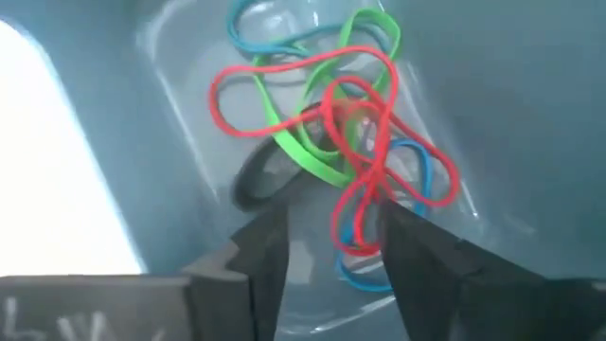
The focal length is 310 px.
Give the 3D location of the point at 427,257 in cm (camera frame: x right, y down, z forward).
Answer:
(2.9, 2.1, 7.2)

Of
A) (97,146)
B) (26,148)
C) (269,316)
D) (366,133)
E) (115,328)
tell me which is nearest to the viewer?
(115,328)

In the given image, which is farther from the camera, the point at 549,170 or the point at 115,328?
the point at 549,170

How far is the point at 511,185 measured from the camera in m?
0.124

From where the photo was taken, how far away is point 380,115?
0.129m

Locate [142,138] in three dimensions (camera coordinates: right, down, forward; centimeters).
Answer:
(-6.5, -1.3, 12.4)

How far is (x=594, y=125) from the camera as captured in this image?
83mm

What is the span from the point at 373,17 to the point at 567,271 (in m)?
0.120

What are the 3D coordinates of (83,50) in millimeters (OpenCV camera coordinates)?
(-82, -45, 114)

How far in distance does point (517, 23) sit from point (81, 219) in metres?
0.197

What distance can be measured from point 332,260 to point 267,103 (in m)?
0.076

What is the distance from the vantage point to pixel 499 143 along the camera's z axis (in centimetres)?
12.1

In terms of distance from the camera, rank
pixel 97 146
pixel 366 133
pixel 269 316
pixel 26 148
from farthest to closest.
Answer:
pixel 26 148 > pixel 366 133 > pixel 97 146 > pixel 269 316

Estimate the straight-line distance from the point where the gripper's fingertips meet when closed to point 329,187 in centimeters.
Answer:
3.0

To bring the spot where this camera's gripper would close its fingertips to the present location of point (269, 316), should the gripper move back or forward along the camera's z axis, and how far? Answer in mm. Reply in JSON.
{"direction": "back", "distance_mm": 29}

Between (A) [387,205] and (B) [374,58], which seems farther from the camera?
(B) [374,58]

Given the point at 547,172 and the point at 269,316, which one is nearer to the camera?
the point at 269,316

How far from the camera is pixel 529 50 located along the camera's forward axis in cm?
9.1

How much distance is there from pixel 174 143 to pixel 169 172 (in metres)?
0.017

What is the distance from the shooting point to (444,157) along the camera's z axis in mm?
137

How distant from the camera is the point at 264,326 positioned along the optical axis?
7.5 cm

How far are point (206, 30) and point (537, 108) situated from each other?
0.449 ft

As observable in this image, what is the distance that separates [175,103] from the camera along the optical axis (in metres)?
0.146

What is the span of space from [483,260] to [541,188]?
67mm

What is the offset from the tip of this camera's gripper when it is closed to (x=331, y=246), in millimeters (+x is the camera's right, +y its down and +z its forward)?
(3, 17, 31)

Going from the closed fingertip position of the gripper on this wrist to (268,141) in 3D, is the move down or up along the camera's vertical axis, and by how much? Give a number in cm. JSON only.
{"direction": "up", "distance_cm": 3.1}

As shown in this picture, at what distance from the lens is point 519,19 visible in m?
0.090
